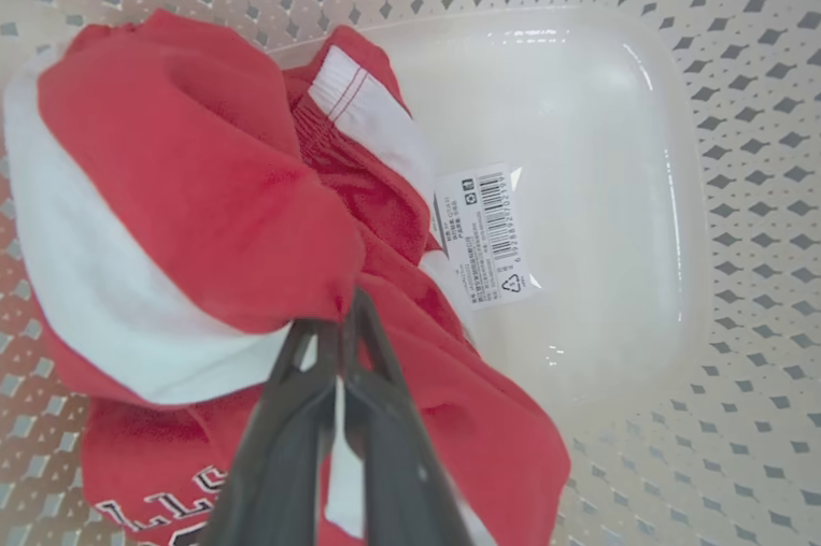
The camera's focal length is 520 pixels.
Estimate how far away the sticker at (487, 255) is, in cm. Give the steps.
Physical size ~ 6.4 cm
Opposite edges: (473, 171), (495, 304)
Size in the image = sqrt((495 - 473)**2 + (304 - 171)**2) = 135 px
Distance from the camera = focal length * physical size / size in the image = 520 * 6.4 / 135 = 24.7 cm
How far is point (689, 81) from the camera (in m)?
0.22
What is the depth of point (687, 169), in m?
0.23
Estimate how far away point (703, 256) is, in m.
0.23
